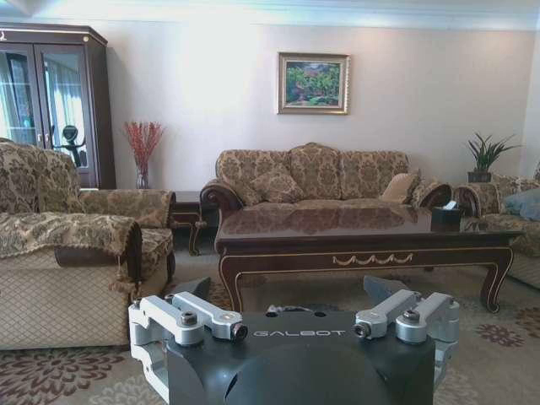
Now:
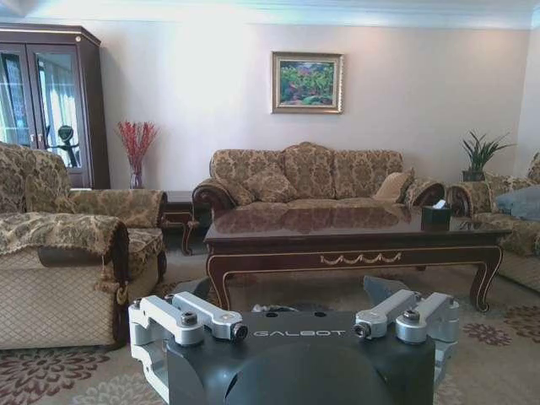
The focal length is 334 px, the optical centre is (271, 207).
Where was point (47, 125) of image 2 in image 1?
[52, 125]
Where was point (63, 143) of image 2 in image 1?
[68, 143]
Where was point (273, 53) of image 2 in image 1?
[280, 54]
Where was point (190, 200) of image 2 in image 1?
[197, 200]
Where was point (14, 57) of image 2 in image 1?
[21, 57]
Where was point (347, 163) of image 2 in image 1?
[353, 164]
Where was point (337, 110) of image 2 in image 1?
[343, 110]
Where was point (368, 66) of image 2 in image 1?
[374, 67]
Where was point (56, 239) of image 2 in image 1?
[72, 239]
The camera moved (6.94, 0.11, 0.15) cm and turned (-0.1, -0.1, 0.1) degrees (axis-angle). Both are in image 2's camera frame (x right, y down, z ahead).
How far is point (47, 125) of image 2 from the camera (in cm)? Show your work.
Same point in image 1: (52, 125)
Lens distortion: small
Without the rotation = (52, 125) rotated by (0.1, 0.1, -0.1) degrees = (53, 125)
Shift in x = 53 - 47 = 6 px, too small to triangulate
Depth ≈ 317.7 cm
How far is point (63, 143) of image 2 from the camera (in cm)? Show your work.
Same point in image 1: (68, 143)
Lens distortion: small
Without the rotation = (68, 143) rotated by (0.1, 0.1, -0.1) degrees = (69, 143)
Shift in x = 69 - 63 = 6 px, too small to triangulate
Depth ≈ 324.0 cm
